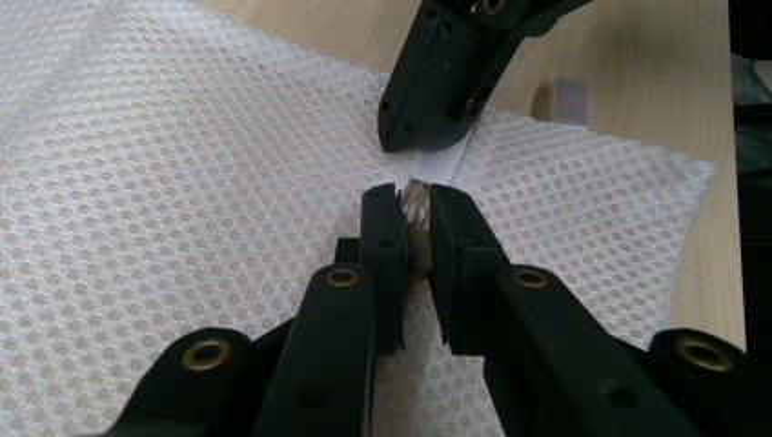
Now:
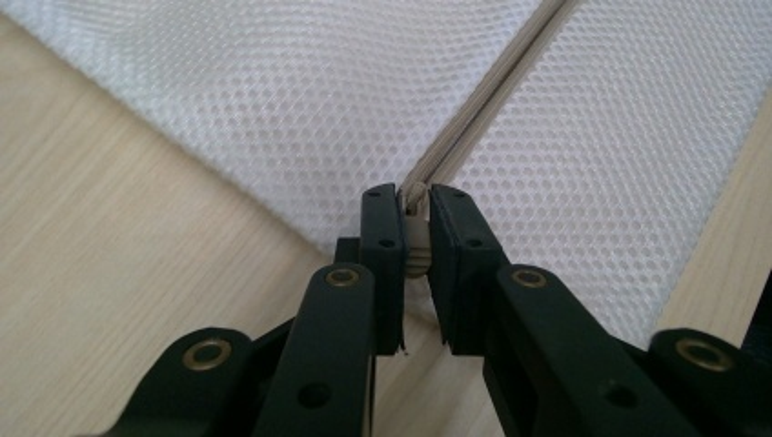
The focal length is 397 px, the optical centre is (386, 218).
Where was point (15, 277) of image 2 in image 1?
out of view
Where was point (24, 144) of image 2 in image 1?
out of view
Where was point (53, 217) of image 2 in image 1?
out of view
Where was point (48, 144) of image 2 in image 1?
out of view
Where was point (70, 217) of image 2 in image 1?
out of view
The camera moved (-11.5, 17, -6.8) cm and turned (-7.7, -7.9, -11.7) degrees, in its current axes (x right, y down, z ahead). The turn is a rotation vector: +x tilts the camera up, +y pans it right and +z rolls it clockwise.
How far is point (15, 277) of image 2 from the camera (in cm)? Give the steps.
Match in image 1: out of view, so can't triangulate
Depth: about 11.4 cm
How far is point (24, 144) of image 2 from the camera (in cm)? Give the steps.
Match in image 1: out of view, so can't triangulate
Depth: about 12.3 cm
